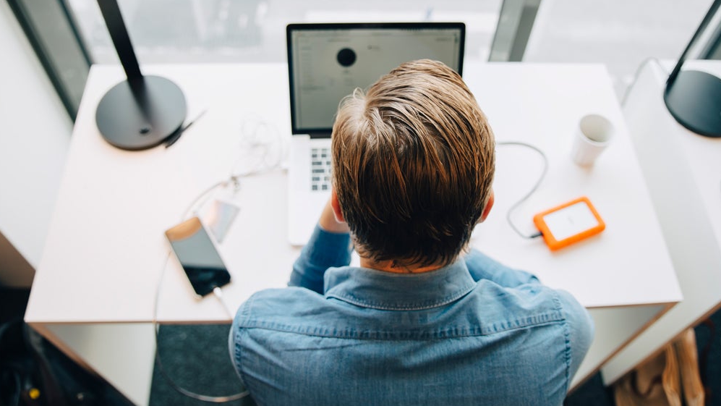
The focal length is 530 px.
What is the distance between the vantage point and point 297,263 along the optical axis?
101 centimetres

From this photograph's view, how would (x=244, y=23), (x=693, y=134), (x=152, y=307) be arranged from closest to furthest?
(x=152, y=307) < (x=693, y=134) < (x=244, y=23)

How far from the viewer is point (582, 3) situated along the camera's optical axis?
211 cm

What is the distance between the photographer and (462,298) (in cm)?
73

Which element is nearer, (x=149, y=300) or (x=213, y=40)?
(x=149, y=300)

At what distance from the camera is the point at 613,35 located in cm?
216

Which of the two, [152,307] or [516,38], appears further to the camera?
[516,38]

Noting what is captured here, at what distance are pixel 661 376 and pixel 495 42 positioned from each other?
1241 mm

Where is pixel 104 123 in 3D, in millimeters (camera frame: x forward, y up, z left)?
(1309, 193, 622)

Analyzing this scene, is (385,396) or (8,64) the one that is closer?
(385,396)

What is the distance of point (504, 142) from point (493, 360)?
0.74 metres

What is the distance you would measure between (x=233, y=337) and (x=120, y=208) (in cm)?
60

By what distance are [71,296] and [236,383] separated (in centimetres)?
72

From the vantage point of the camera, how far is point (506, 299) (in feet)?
2.42

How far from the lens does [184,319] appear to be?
41.5 inches

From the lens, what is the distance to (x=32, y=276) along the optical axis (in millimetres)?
1701

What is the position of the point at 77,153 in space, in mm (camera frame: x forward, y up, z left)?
(1273, 118, 667)

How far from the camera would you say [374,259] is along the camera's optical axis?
731 mm

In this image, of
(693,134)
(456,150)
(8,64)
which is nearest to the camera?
(456,150)

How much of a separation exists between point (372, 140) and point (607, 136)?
805mm

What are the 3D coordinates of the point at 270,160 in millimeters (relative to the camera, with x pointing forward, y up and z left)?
(1270, 102, 214)

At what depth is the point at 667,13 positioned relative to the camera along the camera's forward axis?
2.12 meters

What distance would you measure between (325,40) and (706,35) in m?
1.61
